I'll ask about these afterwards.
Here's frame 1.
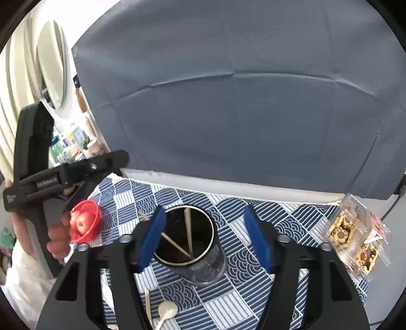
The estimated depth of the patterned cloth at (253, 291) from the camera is twenty-three centimetres.
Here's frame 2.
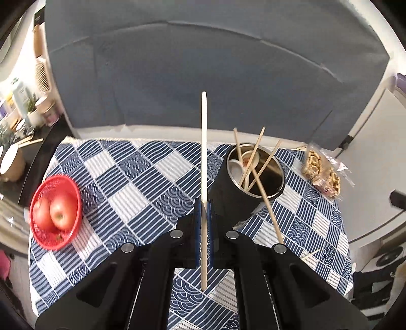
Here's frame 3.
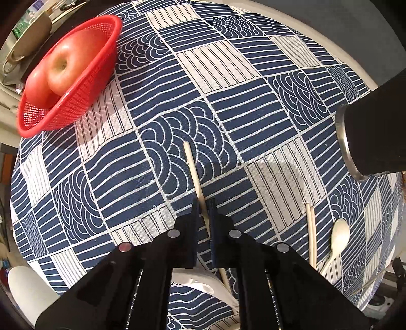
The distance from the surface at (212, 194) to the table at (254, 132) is seven centimetres.
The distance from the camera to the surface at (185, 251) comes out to seven centimetres.
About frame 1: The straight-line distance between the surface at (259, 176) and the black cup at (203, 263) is thirty centimetres.
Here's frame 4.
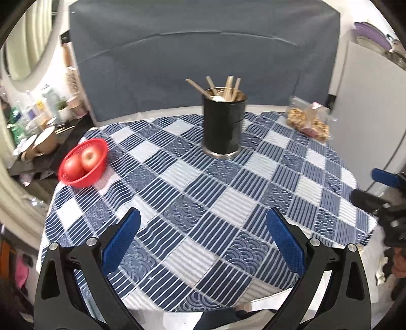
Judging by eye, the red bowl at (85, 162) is thirty-three centimetres from the camera.
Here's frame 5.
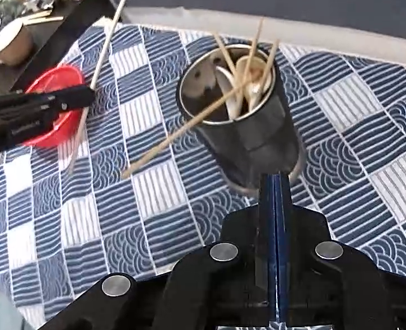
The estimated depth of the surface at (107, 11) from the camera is eighty centimetres.
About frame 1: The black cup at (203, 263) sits eighteen centimetres from the camera.
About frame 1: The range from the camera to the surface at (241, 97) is twenty-nine centimetres.
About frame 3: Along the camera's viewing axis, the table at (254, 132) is fourteen centimetres out.
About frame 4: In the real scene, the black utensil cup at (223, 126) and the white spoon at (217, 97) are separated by seven centimetres, point to point.
